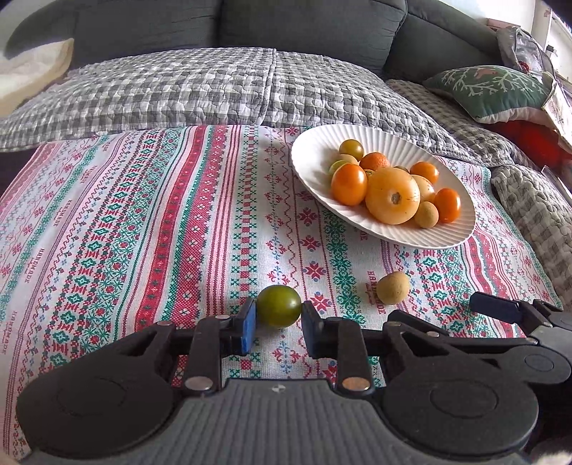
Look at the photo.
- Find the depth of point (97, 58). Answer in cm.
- Estimated at 58.7 centimetres.
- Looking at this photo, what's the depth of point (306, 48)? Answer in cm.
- Its depth is about 64.7 centimetres.
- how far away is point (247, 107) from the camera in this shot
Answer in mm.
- Depth: 337 millimetres.
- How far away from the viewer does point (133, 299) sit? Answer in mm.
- Around 169 millimetres.
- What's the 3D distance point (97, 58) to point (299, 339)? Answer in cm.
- ~104.3 centimetres
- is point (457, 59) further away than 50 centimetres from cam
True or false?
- True
